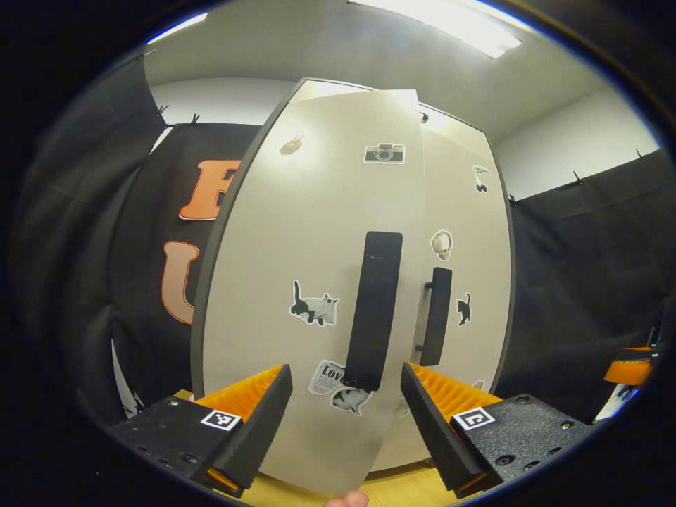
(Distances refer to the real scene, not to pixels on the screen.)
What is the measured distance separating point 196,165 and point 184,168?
0.193 ft

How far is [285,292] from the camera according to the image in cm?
21.2

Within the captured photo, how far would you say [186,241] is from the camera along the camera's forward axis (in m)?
0.645

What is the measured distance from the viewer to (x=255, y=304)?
8.31 inches

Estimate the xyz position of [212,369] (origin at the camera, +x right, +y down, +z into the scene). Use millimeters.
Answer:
(-140, 143, 189)

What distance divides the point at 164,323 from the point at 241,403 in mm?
760

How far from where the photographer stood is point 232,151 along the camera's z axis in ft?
2.473

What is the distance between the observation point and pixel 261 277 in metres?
0.219

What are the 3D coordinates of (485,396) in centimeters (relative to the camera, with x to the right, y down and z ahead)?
(7.2, 8.0, 7.1)

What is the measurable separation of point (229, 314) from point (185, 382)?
2.355 feet

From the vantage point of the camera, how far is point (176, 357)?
55.8 centimetres

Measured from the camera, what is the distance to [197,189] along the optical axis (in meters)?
0.689

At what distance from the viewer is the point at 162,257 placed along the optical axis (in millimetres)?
608

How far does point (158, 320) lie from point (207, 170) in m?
0.652

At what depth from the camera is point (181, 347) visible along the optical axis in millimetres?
573

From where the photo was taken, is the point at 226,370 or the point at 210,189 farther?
the point at 210,189

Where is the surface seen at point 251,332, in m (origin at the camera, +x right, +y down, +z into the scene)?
(-0.088, 0.090, 0.202)

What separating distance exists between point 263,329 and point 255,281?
0.055 metres

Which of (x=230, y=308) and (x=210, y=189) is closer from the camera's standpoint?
(x=230, y=308)
